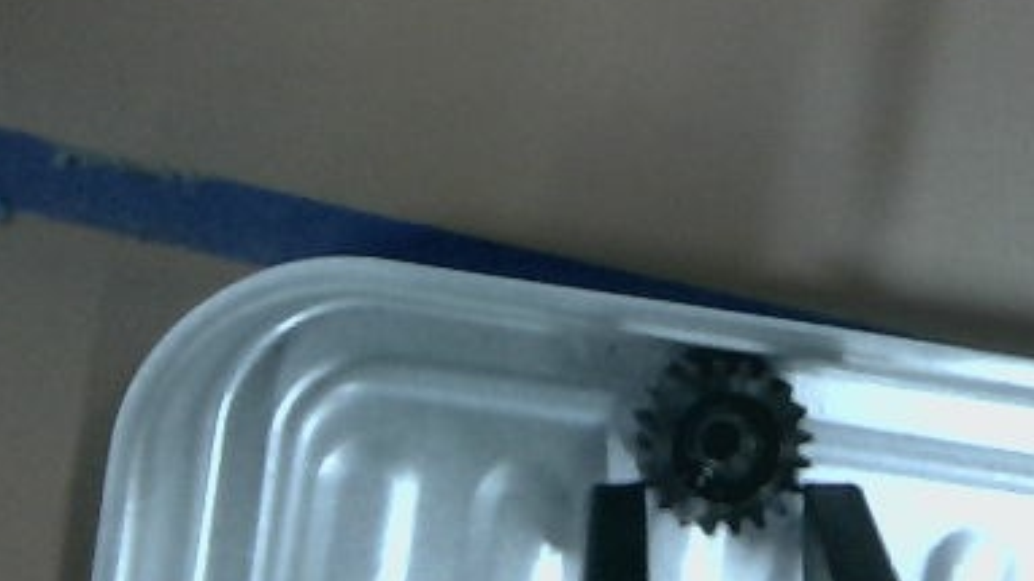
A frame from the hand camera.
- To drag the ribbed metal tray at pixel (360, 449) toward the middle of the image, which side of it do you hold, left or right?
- Right
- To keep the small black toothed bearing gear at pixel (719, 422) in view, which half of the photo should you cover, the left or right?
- Left
